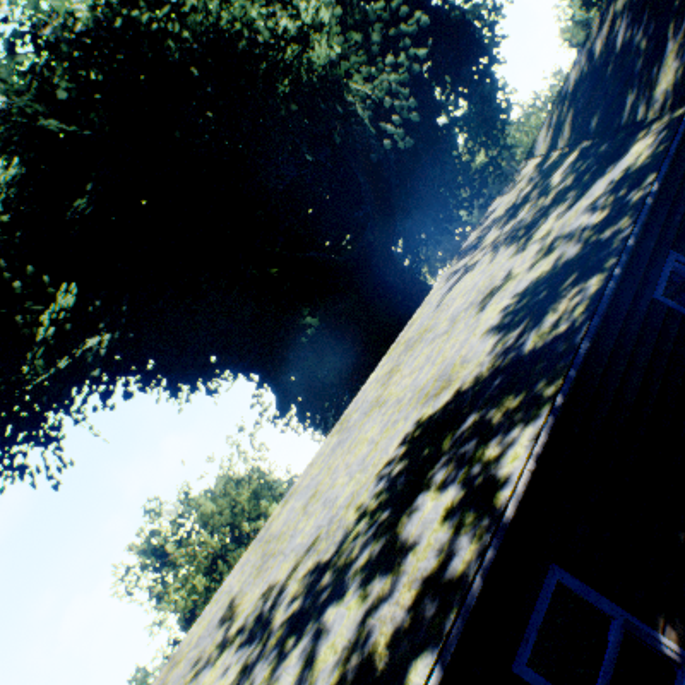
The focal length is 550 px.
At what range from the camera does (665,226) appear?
26.0 ft

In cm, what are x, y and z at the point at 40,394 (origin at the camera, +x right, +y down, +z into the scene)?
(-782, 130, 1497)

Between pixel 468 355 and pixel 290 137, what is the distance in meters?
12.3

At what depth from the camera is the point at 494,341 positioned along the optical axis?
709cm

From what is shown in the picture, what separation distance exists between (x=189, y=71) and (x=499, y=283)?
12.7m

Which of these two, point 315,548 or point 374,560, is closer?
point 374,560

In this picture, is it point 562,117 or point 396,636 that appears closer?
point 396,636

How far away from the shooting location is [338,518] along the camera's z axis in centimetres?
733

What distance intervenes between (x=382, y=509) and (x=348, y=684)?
6.68 ft

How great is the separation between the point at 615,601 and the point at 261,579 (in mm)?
4848

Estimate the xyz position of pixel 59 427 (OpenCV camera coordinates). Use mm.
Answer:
(-8470, 2485, 17345)

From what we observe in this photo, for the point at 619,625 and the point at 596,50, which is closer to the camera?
the point at 619,625

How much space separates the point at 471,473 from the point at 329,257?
16.6 m

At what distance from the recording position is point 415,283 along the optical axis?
23.6 meters

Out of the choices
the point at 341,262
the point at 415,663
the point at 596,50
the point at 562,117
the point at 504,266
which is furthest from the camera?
the point at 341,262

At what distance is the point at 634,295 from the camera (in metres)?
7.21

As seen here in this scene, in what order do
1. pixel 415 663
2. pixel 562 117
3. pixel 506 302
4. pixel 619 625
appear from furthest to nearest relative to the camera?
1. pixel 562 117
2. pixel 506 302
3. pixel 619 625
4. pixel 415 663

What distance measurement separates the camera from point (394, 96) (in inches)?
807

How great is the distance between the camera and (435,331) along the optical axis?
33.0ft

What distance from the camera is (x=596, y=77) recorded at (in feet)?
36.6

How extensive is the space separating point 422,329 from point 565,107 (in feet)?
23.2

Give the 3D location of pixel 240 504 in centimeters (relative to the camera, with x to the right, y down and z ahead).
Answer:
(-874, 1403, 4996)

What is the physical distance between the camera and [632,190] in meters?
6.72
